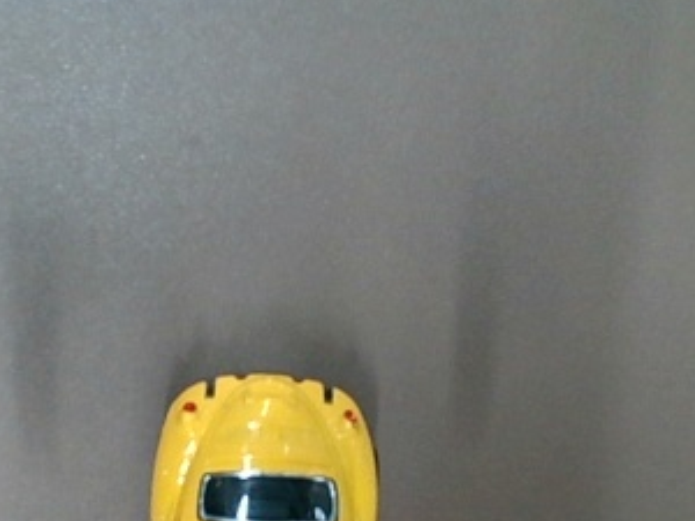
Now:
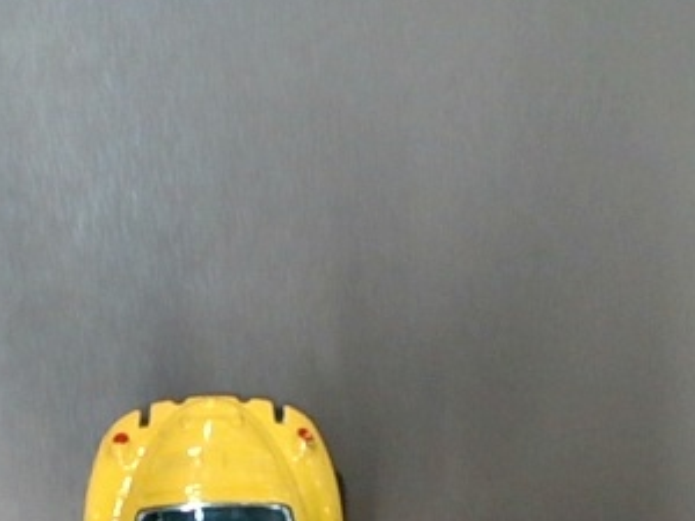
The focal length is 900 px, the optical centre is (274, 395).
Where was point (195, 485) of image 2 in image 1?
moved
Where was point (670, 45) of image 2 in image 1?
out of view
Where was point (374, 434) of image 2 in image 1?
out of view
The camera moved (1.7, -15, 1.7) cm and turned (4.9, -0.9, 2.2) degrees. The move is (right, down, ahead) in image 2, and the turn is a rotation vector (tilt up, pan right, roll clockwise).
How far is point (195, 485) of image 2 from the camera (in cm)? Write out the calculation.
Same point in image 1: it moved, so can't triangulate
Estimated depth ≈ 14.7 cm
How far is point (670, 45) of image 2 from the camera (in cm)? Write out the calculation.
Same point in image 1: out of view, so can't triangulate
Estimated depth ≈ 17.4 cm
